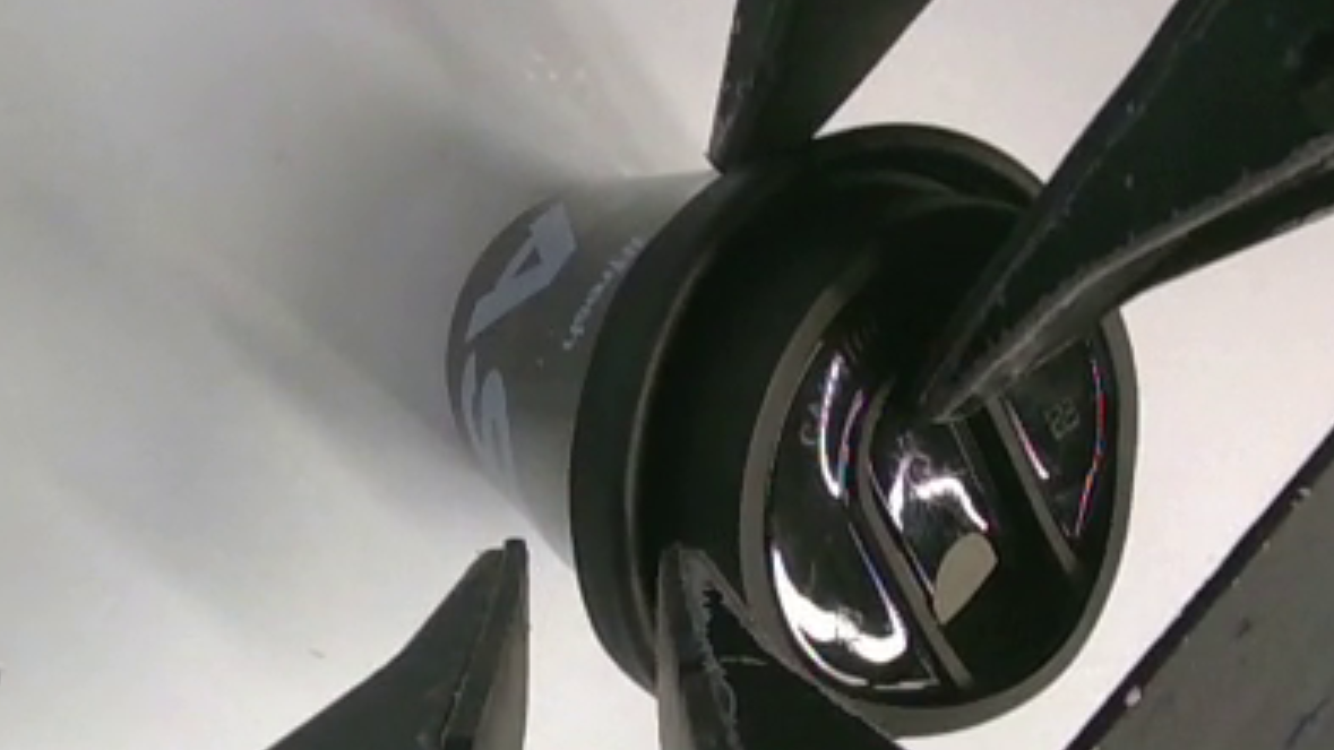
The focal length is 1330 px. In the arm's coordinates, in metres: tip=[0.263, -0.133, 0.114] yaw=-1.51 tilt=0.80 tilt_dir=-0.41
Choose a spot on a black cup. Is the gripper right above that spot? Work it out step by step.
Black cup: pixel (683, 354)
Spot straight below the gripper: (338, 417)
Error right in the picture ≈ 0.024 m
Error up in the picture ≈ 0.022 m
Picture right, in the arm's axes = (cos(yaw), sin(yaw)) = (cos(-1.51), sin(-1.51)) = (0.061, -0.998)
Picture up, in the arm's axes = (-sin(yaw), cos(yaw)) = (0.998, 0.061)
Move = error right · picture right + error up · picture up = 0.024 · (0.061, -0.998) + 0.022 · (0.998, 0.061) = (0.023, -0.023) m
Goal = tip + move = (0.263, -0.133) + (0.023, -0.023) = (0.286, -0.156) m
Distance to move = √(0.023² + (-0.023)²) = 0.033 m
Lined up (within 0.02 m)? 0.033 ≥ 0.02, so no
